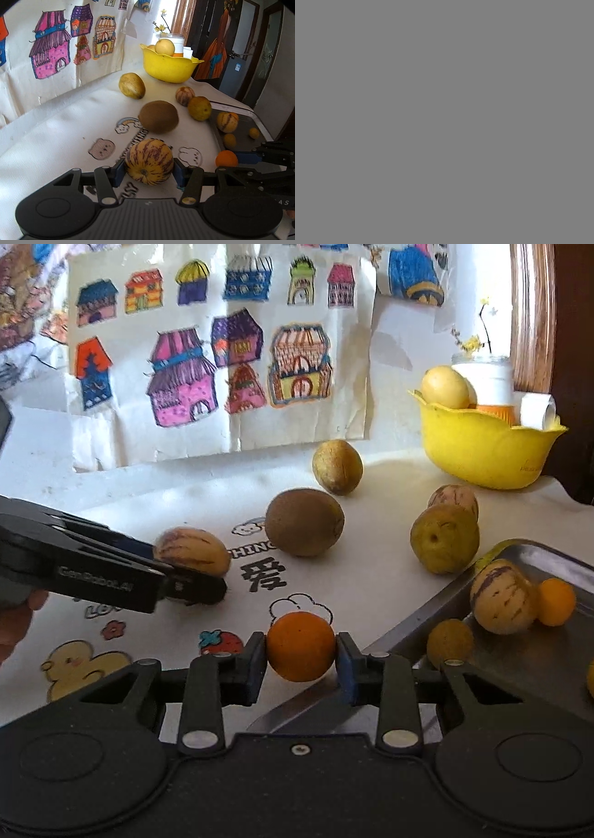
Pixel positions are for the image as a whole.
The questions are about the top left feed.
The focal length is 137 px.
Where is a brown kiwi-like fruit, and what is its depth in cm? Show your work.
Location: (158, 116)
Opposite edges: (141, 123), (177, 111)
Size in the image = √((177 - 141)² + (123 - 111)²) = 38 px
Real size ≈ 6.1 cm
Depth = focal length · real size / size in the image = 137 · 6.1 / 38 = 22.0 cm
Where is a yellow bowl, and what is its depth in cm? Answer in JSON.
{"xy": [169, 68], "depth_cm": 36.4}
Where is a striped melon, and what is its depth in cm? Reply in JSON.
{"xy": [149, 164], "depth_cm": 12.2}
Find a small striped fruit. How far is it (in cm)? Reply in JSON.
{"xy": [185, 96], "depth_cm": 30.4}
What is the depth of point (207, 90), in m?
0.458
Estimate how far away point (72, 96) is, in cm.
23.9
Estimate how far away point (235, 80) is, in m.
1.520
